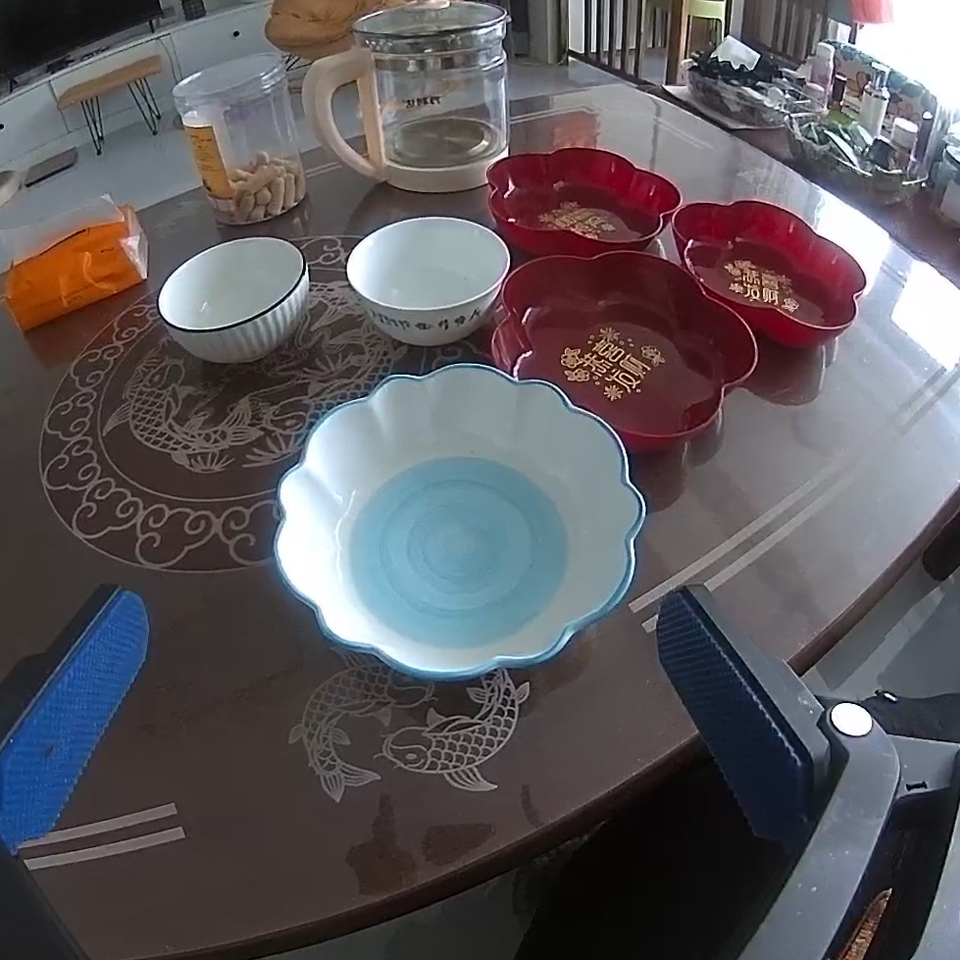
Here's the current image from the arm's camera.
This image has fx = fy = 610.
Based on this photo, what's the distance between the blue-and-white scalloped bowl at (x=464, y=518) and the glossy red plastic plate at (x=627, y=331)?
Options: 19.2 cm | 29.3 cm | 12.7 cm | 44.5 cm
19.2 cm
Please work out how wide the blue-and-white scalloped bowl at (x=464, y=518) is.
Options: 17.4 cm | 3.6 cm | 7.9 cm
17.4 cm
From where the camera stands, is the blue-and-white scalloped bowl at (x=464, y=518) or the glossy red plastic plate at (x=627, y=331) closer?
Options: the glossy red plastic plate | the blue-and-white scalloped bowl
the blue-and-white scalloped bowl
